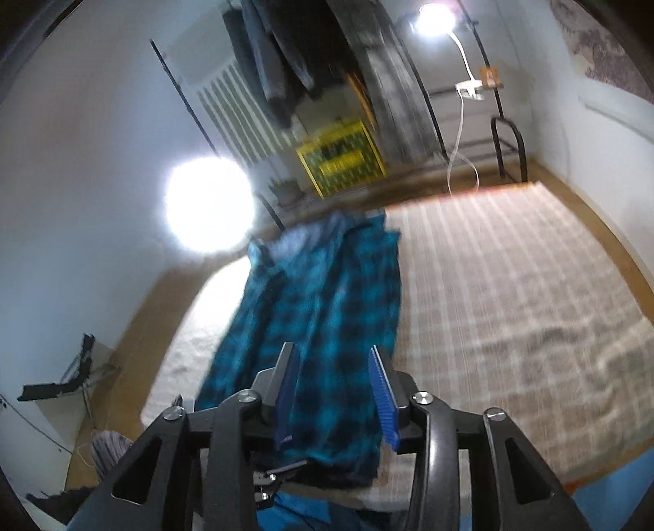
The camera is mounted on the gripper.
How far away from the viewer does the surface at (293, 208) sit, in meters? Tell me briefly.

It's about 1.334 meters away.

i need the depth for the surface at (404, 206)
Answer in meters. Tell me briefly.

That's 0.647 meters.

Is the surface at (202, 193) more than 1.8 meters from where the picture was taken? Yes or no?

no

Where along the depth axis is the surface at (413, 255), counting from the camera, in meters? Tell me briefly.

Around 0.496 meters.

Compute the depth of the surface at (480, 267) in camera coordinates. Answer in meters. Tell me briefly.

About 0.393 meters from the camera.

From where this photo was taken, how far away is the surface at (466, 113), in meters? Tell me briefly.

1.060 meters or so.

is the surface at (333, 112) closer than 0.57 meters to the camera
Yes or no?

no

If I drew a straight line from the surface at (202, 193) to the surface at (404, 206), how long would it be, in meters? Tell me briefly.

0.711 meters or so.

